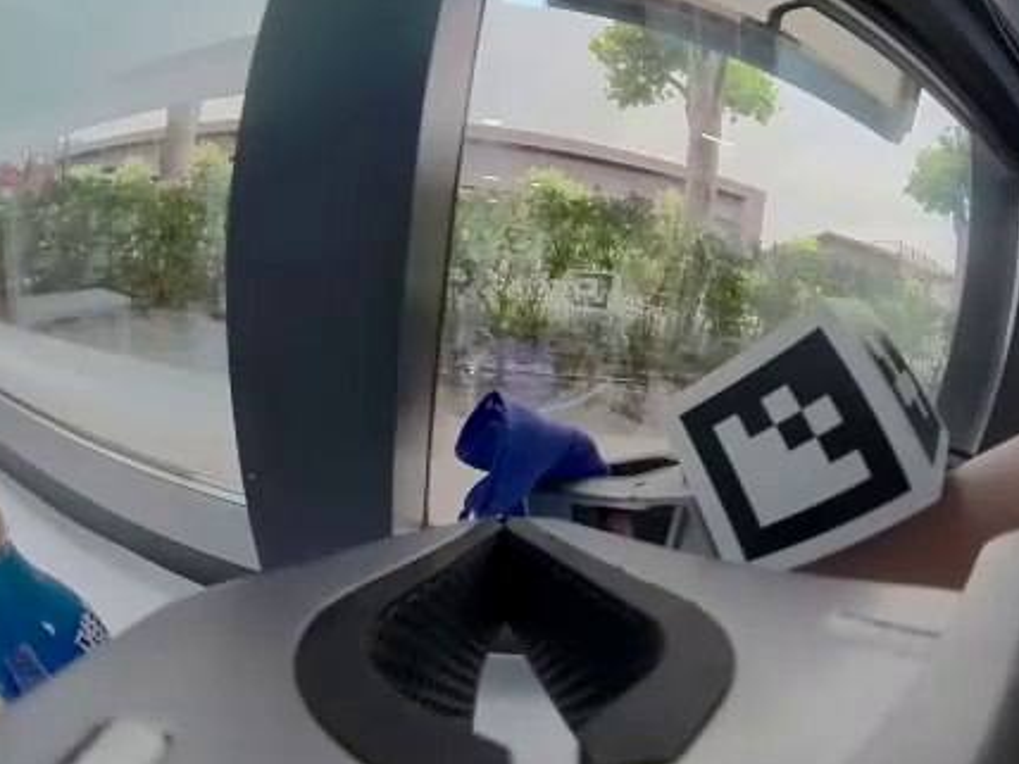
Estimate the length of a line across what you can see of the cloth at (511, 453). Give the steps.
Real size ≈ 8.1 cm
Endpoints: (458, 457), (596, 447)
Apparent size = sqrt((596 - 458)^2 + (457 - 447)^2) = 138 px
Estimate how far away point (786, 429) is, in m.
0.087
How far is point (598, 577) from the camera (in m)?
0.069
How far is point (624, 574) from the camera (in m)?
0.069
